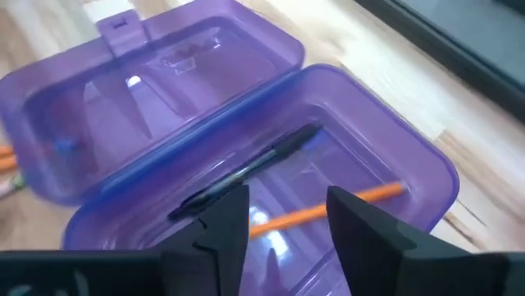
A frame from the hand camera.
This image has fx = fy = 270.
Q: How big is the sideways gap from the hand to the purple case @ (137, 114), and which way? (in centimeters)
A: Estimate: 11.4 cm to the left.
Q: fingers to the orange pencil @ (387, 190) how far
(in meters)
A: 0.123 m.
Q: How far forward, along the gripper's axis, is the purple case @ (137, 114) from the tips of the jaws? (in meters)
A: 0.116 m more.
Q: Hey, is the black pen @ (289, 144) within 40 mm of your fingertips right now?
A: no
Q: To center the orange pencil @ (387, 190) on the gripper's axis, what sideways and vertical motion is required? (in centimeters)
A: Move the gripper 8.2 cm to the right and 4.3 cm down.
